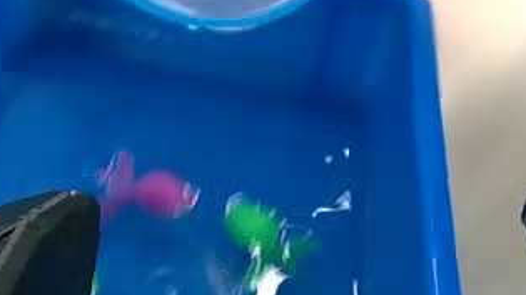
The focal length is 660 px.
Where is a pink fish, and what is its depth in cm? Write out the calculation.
Position in the image: (159, 194)
Edges: (101, 187), (184, 181)
Size in the image = √((184 - 101)² + (187 - 181)²) = 83 px
True size ≈ 2.9 cm
Depth = focal length × true size / size in the image = 660 × 2.9 / 83 = 23.1 cm
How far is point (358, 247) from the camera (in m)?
0.234
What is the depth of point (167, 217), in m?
0.226
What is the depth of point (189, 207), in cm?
23.1
